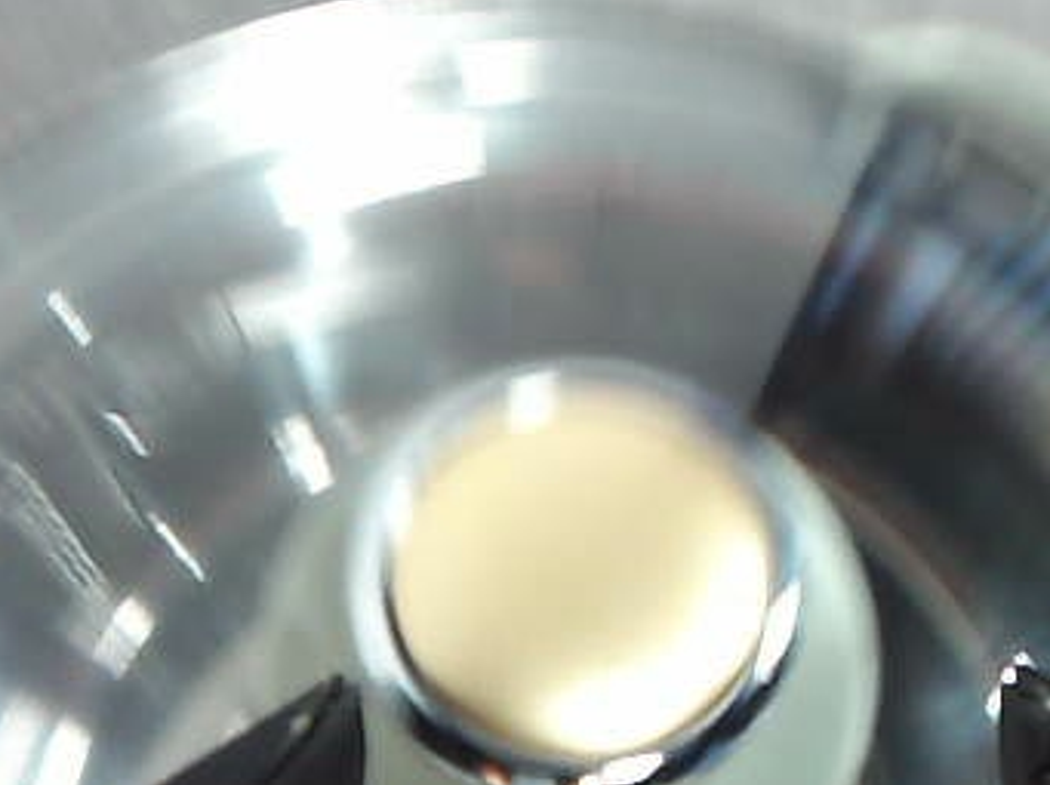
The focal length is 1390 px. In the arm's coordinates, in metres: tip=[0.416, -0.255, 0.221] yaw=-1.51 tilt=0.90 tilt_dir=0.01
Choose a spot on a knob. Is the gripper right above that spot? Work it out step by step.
Knob: pixel (583, 617)
Where the gripper would land: (677, 736)
Offset right in the image ≈ -0.009 m
Offset up in the image ≈ 0.012 m
Image right, in the arm's axes = (cos(yaw), sin(yaw)) = (cos(-1.51), sin(-1.51)) = (0.061, -0.998)
Image up, in the arm's axes = (-sin(yaw), cos(yaw)) = (0.998, 0.061)
Move = offset right * image right + offset up * image up = -0.009 * (0.061, -0.998) + 0.012 * (0.998, 0.061) = (0.011, 0.010) m
Goal = tip + move = (0.416, -0.255) + (0.011, 0.010) = (0.427, -0.245) m
Length of the move = sqrt(0.011^2 + 0.010^2) = 0.015 m
Lined up (within 0.02 m)? 0.015 < 0.02, so yes
